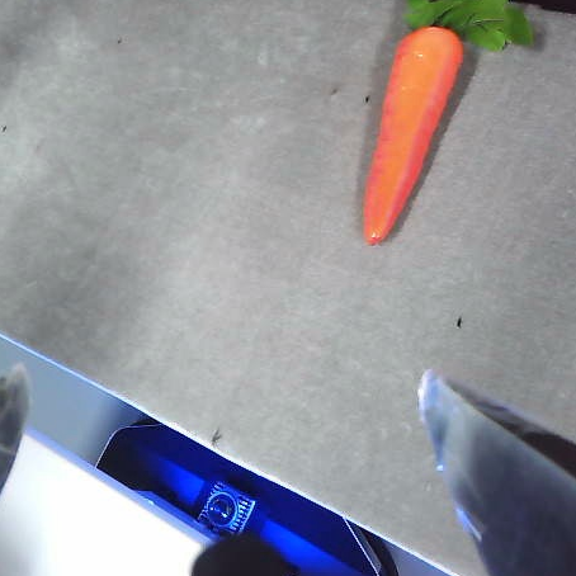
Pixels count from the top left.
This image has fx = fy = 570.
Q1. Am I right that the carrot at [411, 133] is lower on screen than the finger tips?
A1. no

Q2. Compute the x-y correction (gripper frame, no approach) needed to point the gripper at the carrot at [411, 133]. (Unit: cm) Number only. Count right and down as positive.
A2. +11.2, -2.7

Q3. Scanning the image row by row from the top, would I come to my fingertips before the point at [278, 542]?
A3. yes

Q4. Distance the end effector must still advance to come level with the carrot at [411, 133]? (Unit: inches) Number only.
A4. 9.5

